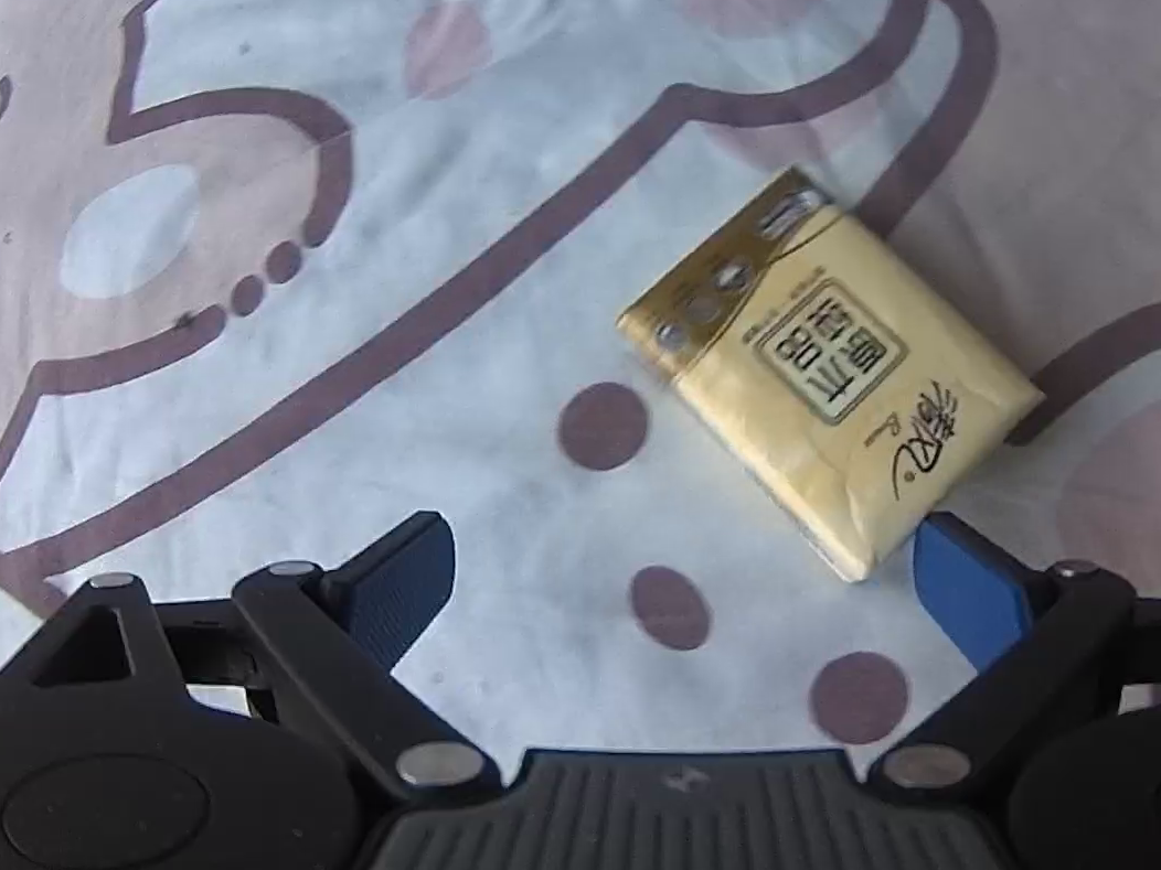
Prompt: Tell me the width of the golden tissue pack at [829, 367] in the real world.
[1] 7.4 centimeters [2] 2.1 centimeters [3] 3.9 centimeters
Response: [1] 7.4 centimeters

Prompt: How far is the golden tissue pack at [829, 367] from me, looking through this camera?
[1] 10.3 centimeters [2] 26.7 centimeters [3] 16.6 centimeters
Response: [3] 16.6 centimeters

